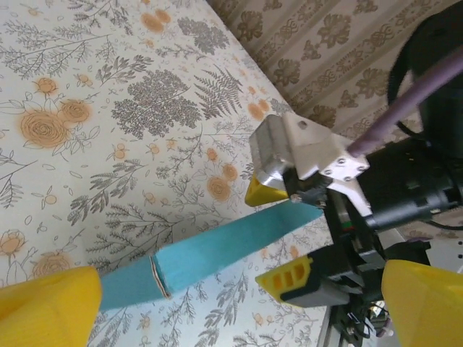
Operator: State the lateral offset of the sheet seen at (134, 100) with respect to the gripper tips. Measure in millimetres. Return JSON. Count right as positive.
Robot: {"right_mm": -137}
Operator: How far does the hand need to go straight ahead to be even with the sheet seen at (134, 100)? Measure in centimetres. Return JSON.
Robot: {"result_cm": 31.3}
